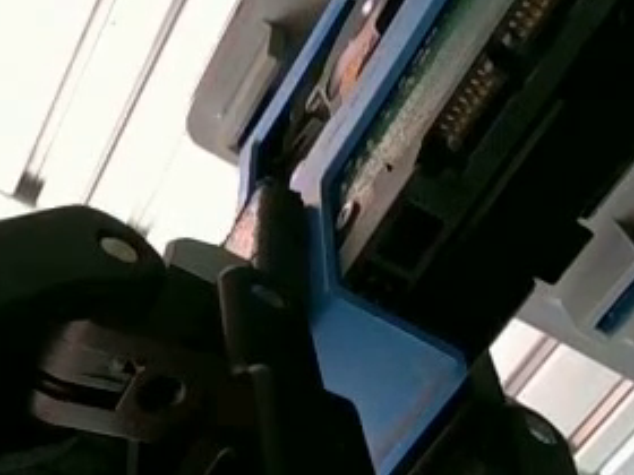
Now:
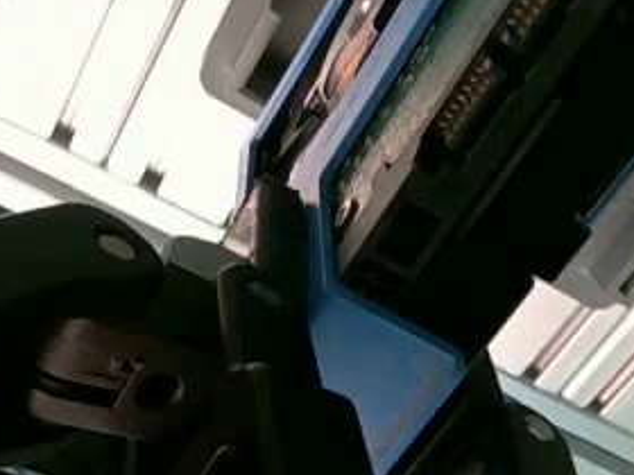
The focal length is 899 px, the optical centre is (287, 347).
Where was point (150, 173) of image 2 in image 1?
hidden
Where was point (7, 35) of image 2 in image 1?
out of view
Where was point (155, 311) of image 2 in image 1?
on the gripper
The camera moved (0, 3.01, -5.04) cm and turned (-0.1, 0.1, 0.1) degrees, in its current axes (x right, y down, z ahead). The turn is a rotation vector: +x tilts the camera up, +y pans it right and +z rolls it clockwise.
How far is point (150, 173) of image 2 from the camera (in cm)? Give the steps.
Same point in image 1: hidden, so can't triangulate
Depth by eye ≈ 37.6 cm
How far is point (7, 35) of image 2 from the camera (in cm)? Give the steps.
Same point in image 1: out of view, so can't triangulate
Depth by eye ≈ 34.5 cm
